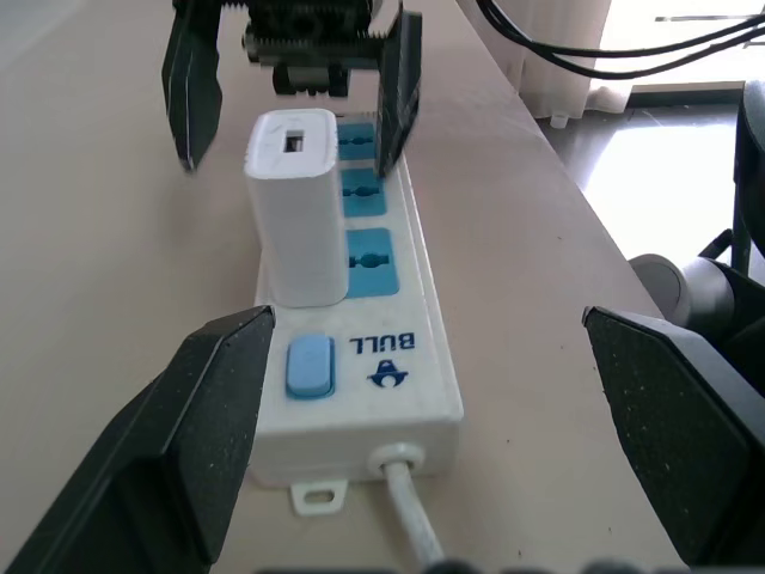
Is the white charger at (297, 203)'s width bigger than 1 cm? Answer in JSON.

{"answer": true}

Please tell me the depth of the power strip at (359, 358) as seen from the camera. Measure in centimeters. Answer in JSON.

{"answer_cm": 13.3}

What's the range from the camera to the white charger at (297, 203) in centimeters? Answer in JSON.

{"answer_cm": 12.0}

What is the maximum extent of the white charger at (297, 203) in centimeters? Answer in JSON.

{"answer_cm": 5.8}

